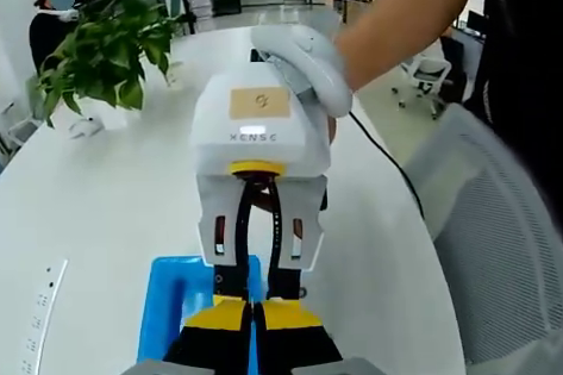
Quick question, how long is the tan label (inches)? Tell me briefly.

around 1.0 in

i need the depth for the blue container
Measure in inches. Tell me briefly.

Depth: 11.1 in.

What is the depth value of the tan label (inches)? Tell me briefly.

Looks like 4.0 in.

